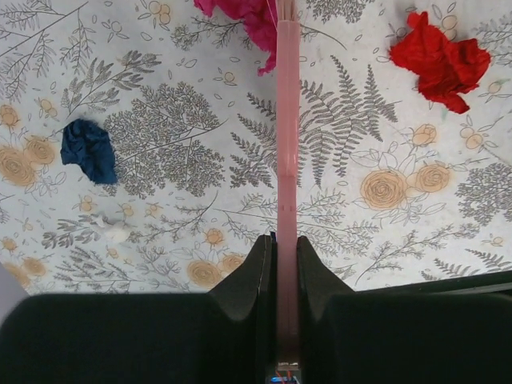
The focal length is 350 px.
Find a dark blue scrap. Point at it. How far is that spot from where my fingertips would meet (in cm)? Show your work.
Where the fingertips would meet: pixel (286, 239), depth ≈ 14.9 cm
Dark blue scrap: pixel (86, 151), depth ≈ 30.6 cm
Ahead = object depth − fingertip depth = 30.6 − 14.9 = 15.7 cm
Right of the fingertips ≈ -18.2 cm
Down from the fingertips ≈ -5.8 cm
Straight-line distance = √(ahead² + right² + down²) = √(15.7² + (-18.2)² + (-5.8)²) = 24.7 cm
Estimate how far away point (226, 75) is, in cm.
27.1
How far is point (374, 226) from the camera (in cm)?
32.1
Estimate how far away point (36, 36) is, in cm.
27.7
